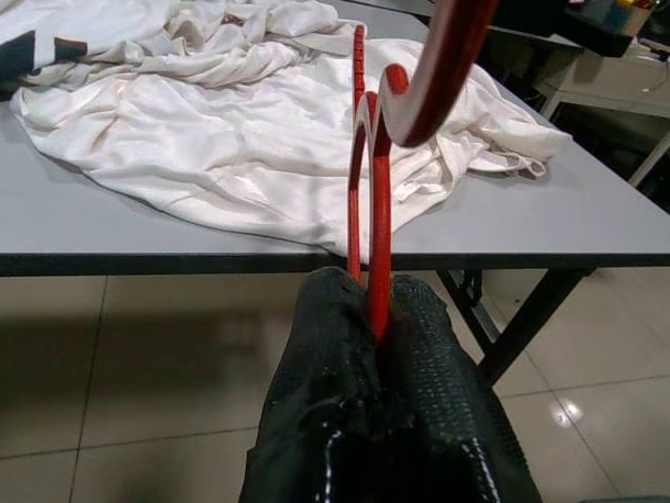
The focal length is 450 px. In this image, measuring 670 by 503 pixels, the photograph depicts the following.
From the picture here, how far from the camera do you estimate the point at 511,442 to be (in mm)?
60

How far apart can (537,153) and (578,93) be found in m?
0.874

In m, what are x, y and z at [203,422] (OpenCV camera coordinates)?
(-0.259, 0.336, 0.869)

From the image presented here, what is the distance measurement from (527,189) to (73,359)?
3.004 ft

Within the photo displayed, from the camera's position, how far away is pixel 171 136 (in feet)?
1.031

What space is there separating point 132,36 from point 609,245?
44.5 cm

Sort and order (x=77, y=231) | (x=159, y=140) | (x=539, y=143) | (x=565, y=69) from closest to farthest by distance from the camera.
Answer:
(x=77, y=231), (x=159, y=140), (x=539, y=143), (x=565, y=69)

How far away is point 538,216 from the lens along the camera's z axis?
0.388 meters

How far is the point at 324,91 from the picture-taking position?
17.16 inches

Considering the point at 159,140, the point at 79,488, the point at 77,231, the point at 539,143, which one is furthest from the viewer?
the point at 79,488

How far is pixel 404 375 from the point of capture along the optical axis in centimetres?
6.3

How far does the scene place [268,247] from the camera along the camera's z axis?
10.73 inches

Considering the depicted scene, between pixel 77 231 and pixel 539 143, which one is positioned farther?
pixel 539 143

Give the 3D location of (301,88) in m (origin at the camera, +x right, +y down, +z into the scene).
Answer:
(-0.033, -0.161, 0.434)

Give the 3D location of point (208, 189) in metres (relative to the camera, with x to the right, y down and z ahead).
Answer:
(-0.082, -0.040, 0.285)

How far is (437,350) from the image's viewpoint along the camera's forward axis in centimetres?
6.5

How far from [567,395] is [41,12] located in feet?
4.187

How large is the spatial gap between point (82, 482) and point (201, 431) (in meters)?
0.211

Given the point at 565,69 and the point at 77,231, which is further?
the point at 565,69

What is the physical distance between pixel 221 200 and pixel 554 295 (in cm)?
39.8

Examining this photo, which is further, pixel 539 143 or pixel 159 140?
pixel 539 143

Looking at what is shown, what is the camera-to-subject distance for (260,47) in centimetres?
43.1

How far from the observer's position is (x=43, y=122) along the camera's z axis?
29.2 centimetres
